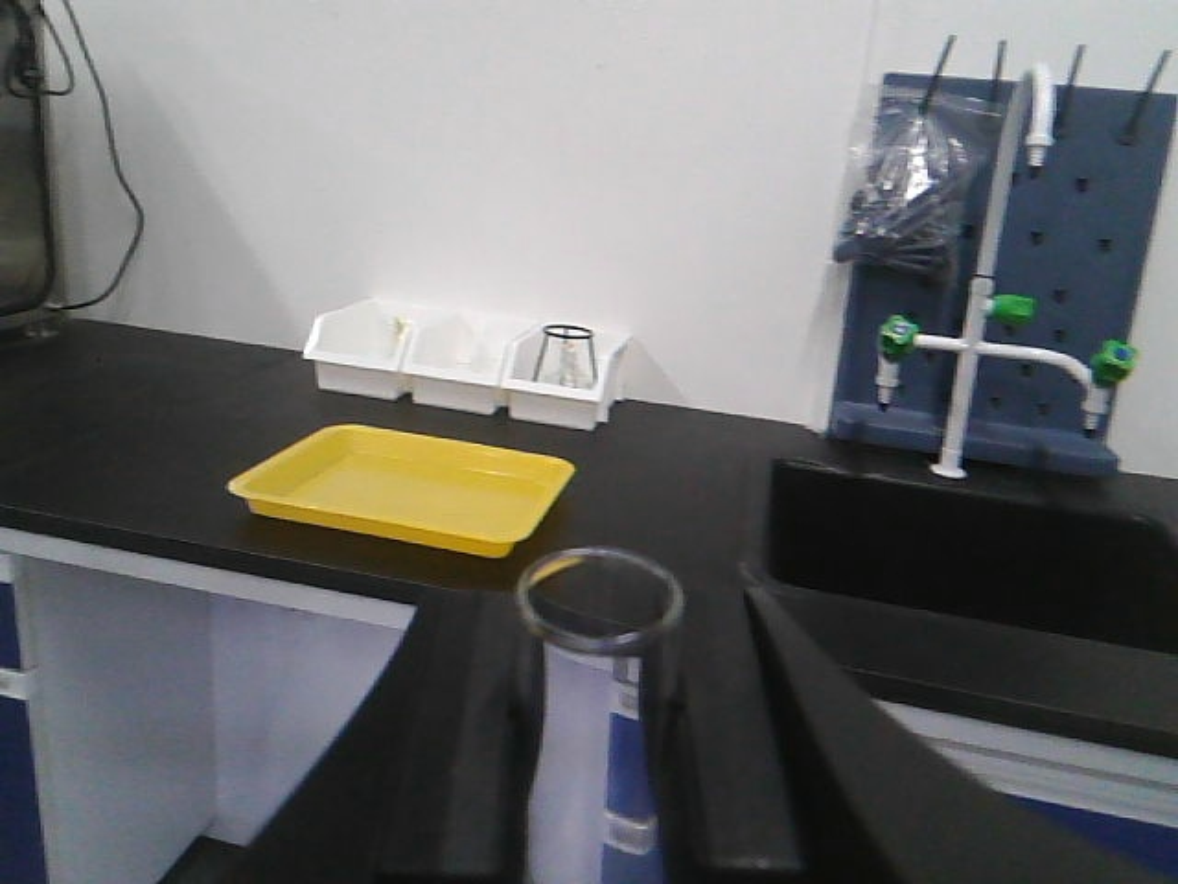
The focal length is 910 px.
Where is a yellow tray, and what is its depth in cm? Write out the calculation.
Position in the image: (455, 496)
Edges: (266, 462), (545, 511)
Span in pixels = sqrt((545 - 266)^2 + (511 - 462)^2) = 283 px
Physical span: about 33.2 cm
Distance from the camera = focal length * physical span / span in pixels = 910 * 33.2 / 283 = 106.8 cm
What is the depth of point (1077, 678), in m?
0.810
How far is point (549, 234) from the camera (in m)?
1.518
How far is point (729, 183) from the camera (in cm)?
143.8
